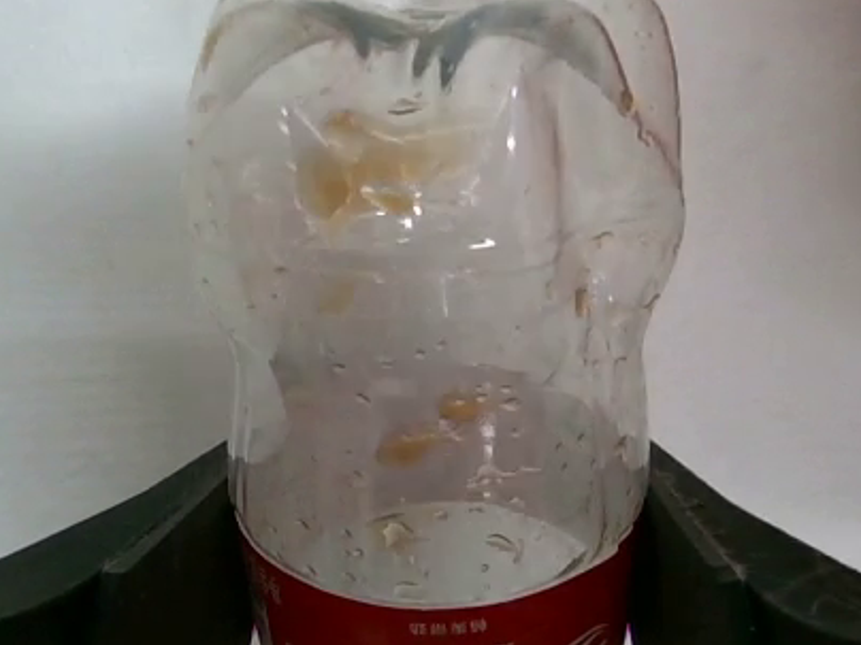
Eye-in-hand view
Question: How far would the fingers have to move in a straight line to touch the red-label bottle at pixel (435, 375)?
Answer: 5.2 centimeters

